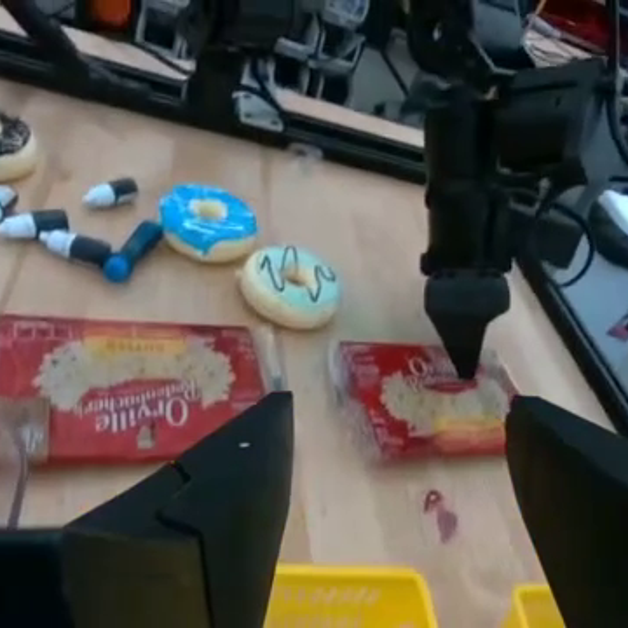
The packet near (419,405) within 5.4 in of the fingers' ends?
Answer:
nope
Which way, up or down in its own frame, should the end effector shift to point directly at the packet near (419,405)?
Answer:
down
